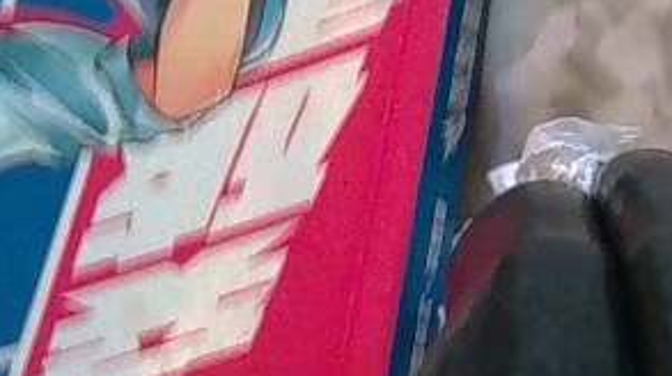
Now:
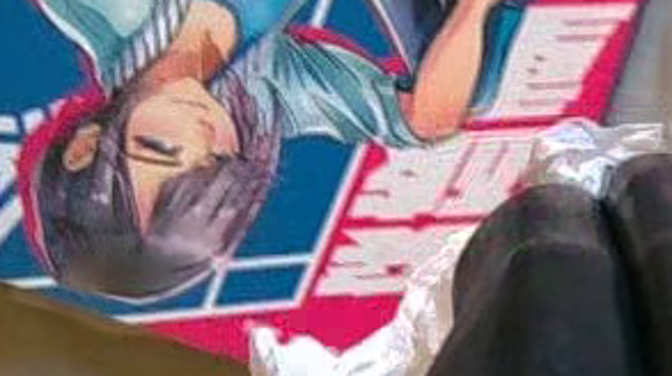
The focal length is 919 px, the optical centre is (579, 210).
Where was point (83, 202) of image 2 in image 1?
out of view
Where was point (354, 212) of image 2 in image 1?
[80, 261]
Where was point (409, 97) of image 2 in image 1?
[151, 66]
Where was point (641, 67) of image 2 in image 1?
out of view
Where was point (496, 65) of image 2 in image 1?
out of view
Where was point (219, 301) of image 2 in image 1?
out of view
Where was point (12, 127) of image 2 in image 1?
out of view
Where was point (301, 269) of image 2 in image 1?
out of view
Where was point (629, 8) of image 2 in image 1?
out of view
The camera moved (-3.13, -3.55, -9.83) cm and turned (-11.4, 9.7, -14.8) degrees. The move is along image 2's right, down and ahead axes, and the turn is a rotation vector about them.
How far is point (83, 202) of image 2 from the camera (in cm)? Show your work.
In image 1: out of view, so can't triangulate
Depth ≈ 19.7 cm
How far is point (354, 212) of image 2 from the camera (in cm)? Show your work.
In image 1: (80, 261)
Lens distortion: small
Corrected for the turn = (80, 261) rotated by (11.4, -9.7, 14.8) degrees = (-130, -97)
Shift in x = -130 − 354 = -484 px
Pixels from centre = -130 − 579 = -709 px
Depth = (focal length × move right − pixels from centre × move ahead) / shift = (919 × (-3.13) − (-709) × (-9.83)) / (-484) = (-2876.47 − 6969.47) / (-484) = -9845.94 / (-484) = 20.3 cm
